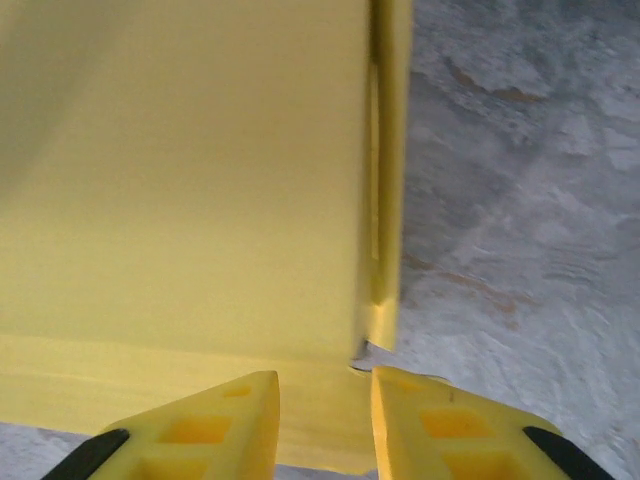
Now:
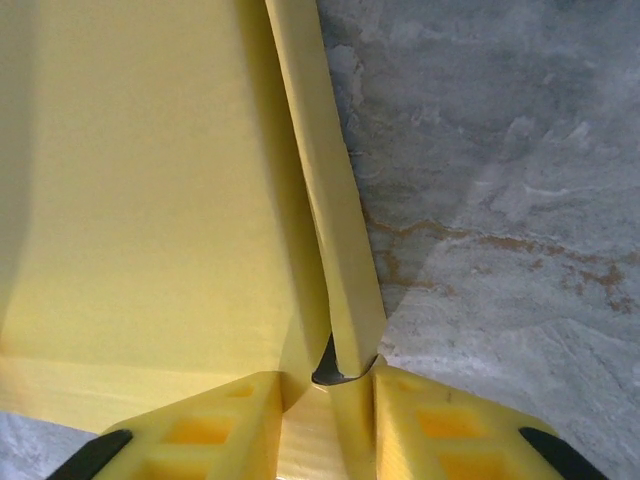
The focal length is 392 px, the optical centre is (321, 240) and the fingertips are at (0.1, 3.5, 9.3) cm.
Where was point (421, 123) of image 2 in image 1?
[418, 190]
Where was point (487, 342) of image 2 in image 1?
[430, 343]
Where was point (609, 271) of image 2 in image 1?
[508, 304]
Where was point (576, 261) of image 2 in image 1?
[492, 295]
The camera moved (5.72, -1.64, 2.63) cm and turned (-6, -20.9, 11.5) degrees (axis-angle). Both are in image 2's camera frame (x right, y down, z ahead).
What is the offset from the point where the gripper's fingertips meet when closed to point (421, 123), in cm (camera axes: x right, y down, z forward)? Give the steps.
In image 1: (418, 190)
Lens distortion: small
Without the rotation = (418, 190) rotated by (6, 20.9, -11.5) degrees = (577, 96)
Shift in x = 577 - 421 = 156 px
Pixels from centre = 577 - 321 = 256 px
Depth = (focal length · move right - pixels from centre · move ahead) / shift = (392 · 5.72 - 256 · 2.63) / 156 = (2242.24 - 673.28) / 156 = 1568.96 / 156 = 10.1 cm
Right of the camera = (x - centre x) · depth / focal length = (421 - 321) · 10.1 / 392 = 2.6 cm
Down from the camera = (y - centre y) · depth / focal length = (123 - 240) · 10.1 / 392 = -3.0 cm
From the fingertips = (right, down, depth) - fingertips = (2.6, -3.0, 10.1) - (0.1, 3.5, 9.3) = (2.5, -6.5, 0.8) cm
Between the fingers? no
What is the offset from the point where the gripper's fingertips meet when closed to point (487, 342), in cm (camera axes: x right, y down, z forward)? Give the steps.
In image 1: (430, 343)
Lens distortion: small
Without the rotation = (430, 343) rotated by (6, 20.9, -11.5) degrees = (624, 272)
Shift in x = 624 - 487 = 137 px
Pixels from centre = 624 - 321 = 303 px
Depth = (focal length · move right - pixels from centre · move ahead) / shift = (392 · 5.72 - 303 · 2.63) / 137 = (2242.24 - 796.89) / 137 = 1445.35 / 137 = 10.5 cm
Right of the camera = (x - centre x) · depth / focal length = (487 - 321) · 10.5 / 392 = 4.4 cm
Down from the camera = (y - centre y) · depth / focal length = (342 - 240) · 10.5 / 392 = 2.7 cm
From the fingertips = (right, down, depth) - fingertips = (4.4, 2.7, 10.5) - (0.1, 3.5, 9.3) = (4.3, -0.8, 1.2) cm
Between the fingers? maybe
